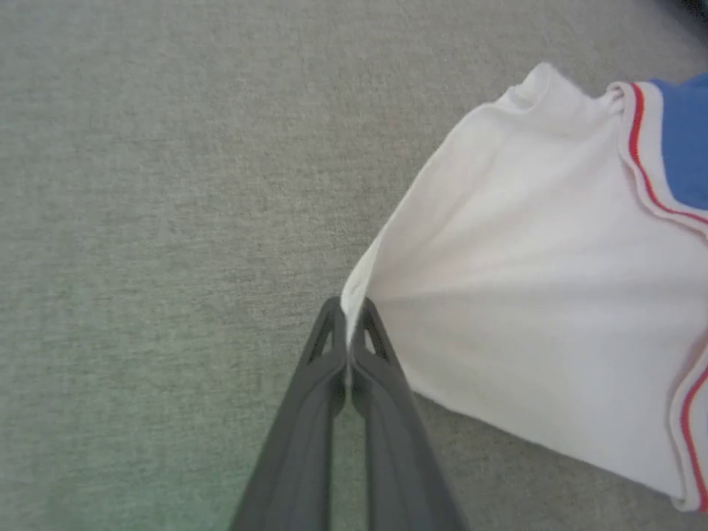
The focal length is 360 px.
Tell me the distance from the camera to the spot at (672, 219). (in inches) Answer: 5.7
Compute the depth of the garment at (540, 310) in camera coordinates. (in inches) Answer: 4.8
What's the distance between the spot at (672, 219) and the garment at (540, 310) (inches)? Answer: 3.1
